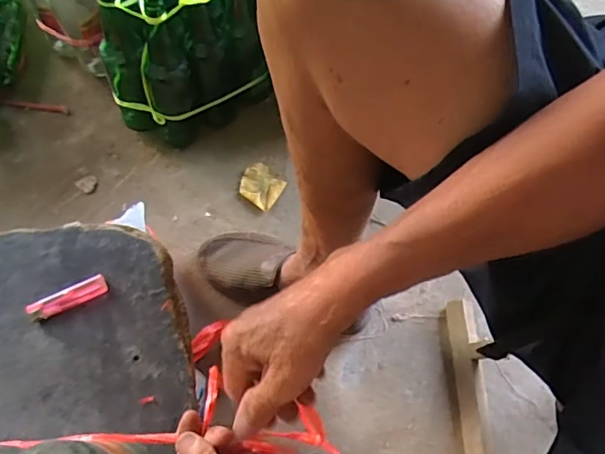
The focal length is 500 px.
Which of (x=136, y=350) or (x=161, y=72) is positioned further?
(x=161, y=72)

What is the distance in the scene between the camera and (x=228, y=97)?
2.900 ft

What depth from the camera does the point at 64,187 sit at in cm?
89.0

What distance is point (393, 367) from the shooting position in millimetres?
741

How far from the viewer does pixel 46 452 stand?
31.4cm

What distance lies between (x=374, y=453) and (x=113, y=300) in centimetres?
40.3

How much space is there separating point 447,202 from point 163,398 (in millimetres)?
338

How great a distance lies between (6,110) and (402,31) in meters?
0.87

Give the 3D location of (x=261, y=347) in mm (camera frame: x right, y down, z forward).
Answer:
(-30, 87, 364)

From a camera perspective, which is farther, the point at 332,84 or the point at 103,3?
the point at 103,3

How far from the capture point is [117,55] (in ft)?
2.50

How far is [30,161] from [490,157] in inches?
33.24

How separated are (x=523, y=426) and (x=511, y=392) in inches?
1.83

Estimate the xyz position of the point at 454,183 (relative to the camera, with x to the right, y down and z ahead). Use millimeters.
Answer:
(102, -29, 337)

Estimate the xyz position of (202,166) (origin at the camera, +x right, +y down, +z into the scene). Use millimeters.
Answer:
(-176, -107, 885)

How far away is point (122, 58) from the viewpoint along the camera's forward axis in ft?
2.51

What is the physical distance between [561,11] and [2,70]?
0.98 meters

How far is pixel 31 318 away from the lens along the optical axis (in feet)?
1.73

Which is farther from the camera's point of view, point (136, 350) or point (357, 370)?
point (357, 370)

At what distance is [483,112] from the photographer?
0.35 m

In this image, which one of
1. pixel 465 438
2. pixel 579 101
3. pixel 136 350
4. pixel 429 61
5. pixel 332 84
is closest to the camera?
pixel 579 101

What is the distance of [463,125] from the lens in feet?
1.17

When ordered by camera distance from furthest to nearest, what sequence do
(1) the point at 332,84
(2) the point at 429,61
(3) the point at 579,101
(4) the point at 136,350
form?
1. (4) the point at 136,350
2. (1) the point at 332,84
3. (2) the point at 429,61
4. (3) the point at 579,101
